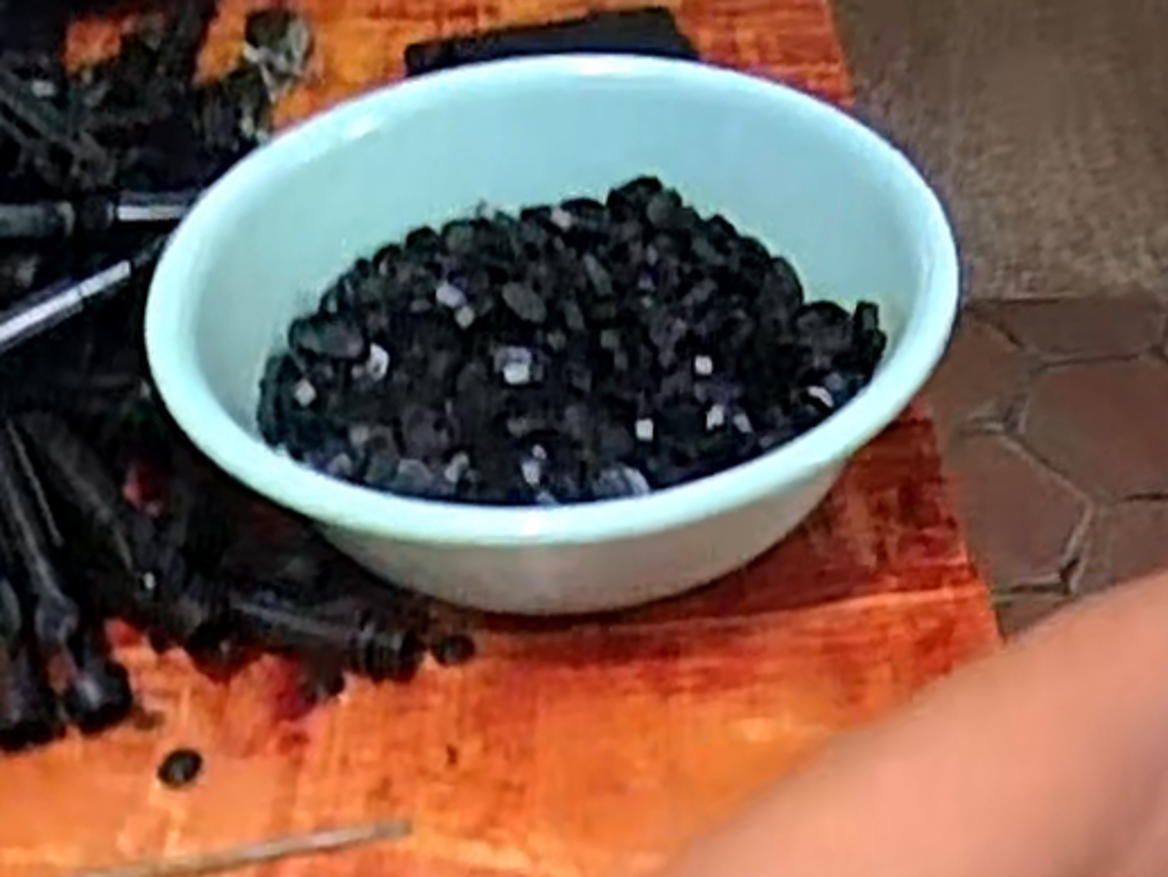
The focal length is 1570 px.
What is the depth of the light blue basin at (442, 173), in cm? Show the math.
Opposite edges: (143, 321), (956, 321)
Physical size ≈ 32.9 cm
Size in the image = 956 − 143 = 813 px
Depth = focal length × physical size / size in the image = 1570 × 32.9 / 813 = 63.5 cm
